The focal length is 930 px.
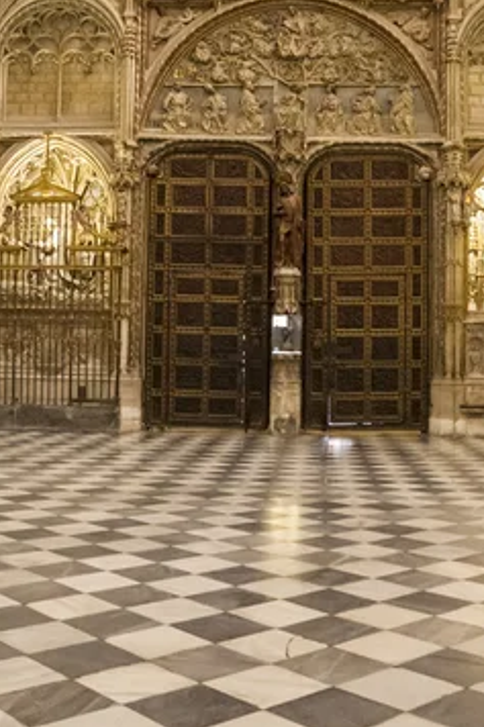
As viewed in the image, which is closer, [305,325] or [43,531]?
[43,531]

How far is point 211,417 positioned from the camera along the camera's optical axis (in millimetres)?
15463

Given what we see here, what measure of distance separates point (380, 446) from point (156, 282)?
5.04 m

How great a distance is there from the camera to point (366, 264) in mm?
15569

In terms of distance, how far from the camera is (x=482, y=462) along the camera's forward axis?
36.4 feet

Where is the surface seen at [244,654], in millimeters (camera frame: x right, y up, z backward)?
(11, -1163, -3780)

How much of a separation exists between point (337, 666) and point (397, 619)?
73cm

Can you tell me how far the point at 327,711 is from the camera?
3.18m

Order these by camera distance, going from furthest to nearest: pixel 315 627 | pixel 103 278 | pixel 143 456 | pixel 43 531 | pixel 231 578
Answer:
1. pixel 103 278
2. pixel 143 456
3. pixel 43 531
4. pixel 231 578
5. pixel 315 627

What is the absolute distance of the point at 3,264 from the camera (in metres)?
15.0

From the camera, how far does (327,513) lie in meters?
7.14

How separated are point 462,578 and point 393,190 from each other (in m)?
11.4

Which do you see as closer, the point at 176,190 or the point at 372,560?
the point at 372,560

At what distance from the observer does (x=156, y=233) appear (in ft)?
51.8

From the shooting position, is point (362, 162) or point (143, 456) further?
point (362, 162)

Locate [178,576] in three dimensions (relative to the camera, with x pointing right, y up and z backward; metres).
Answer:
(-0.34, -1.15, -5.08)

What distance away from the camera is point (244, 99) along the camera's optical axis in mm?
15722

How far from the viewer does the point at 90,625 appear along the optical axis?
416cm

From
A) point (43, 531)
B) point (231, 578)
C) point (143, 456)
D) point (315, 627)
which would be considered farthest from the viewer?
point (143, 456)

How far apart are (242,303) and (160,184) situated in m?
2.49

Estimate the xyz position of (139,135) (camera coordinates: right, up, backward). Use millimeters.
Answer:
(-1713, 3830, -15554)

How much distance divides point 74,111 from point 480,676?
1413cm

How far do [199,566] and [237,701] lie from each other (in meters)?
2.06
